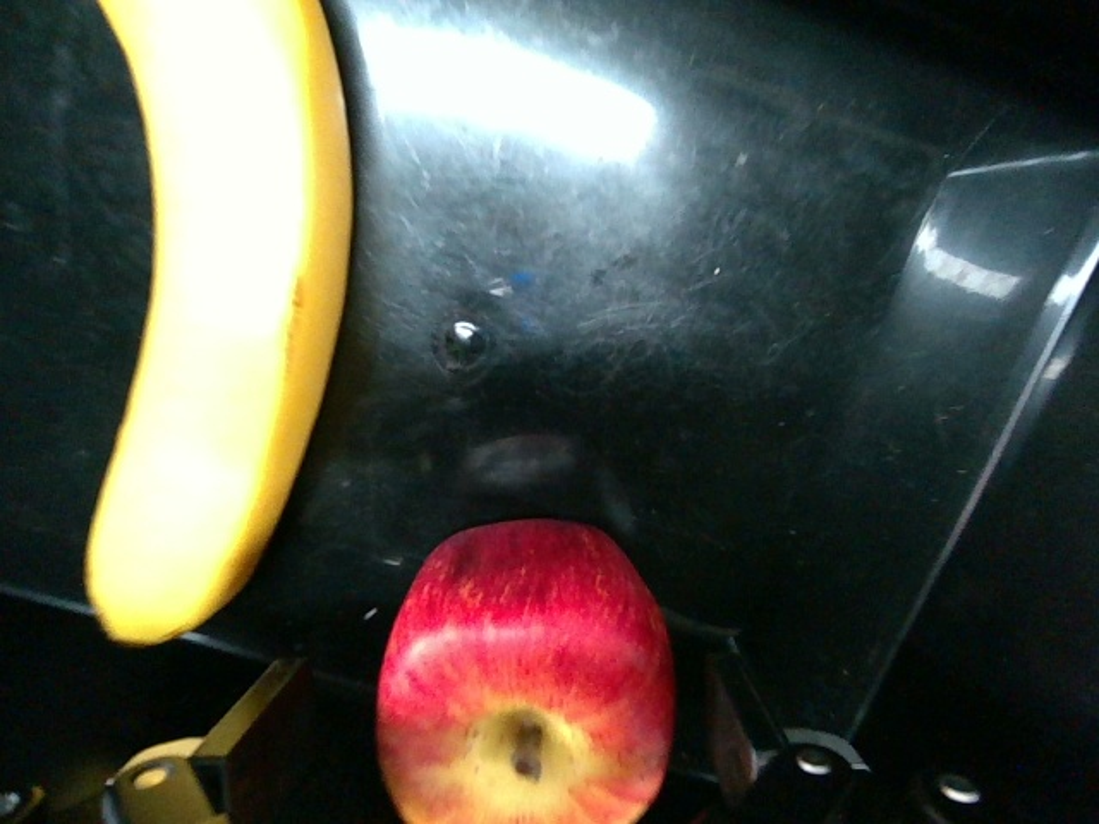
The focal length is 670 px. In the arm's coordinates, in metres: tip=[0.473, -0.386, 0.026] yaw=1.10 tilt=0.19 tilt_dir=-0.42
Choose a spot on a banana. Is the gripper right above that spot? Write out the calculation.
Banana: at (234, 76)
Where the gripper would land: (513, 670)
Offset right in the picture ≈ -0.046 m
Offset up in the picture ≈ 0.134 m
Picture right, in the arm's axes = (cos(yaw), sin(yaw)) = (cos(1.10), sin(1.10)) = (0.454, 0.891)
Picture up, in the arm's axes = (-sin(yaw), cos(yaw)) = (-0.891, 0.454)
Move = offset right · picture right + offset up · picture up = -0.046 · (0.454, 0.891) + 0.134 · (-0.891, 0.454) = (-0.140, 0.020) m
Goal = tip + move = (0.473, -0.386) + (-0.140, 0.020) = (0.333, -0.366) m
Length of the move = √((-0.140)² + 0.020²) = 0.141 m
Lined up (within 0.02 m)? 0.141 ≥ 0.02, so no
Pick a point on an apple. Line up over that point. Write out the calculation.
Apple: at (528, 682)
Where the gripper would land: (513, 670)
Offset right in the picture ≈ 0.005 m
Offset up in the picture ≈ 0.023 m
Picture right, in the arm's axes = (cos(yaw), sin(yaw)) = (cos(1.10), sin(1.10)) = (0.454, 0.891)
Picture up, in the arm's axes = (-sin(yaw), cos(yaw)) = (-0.891, 0.454)
Move = offset right · picture right + offset up · picture up = 0.005 · (0.454, 0.891) + 0.023 · (-0.891, 0.454) = (-0.018, 0.015) m
Goal = tip + move = (0.473, -0.386) + (-0.018, 0.015) = (0.455, -0.371) m
Length of the move = √((-0.018)² + 0.015²) = 0.023 m
Lined up before moving (within 0.02 m)? 0.023 ≥ 0.02, so no
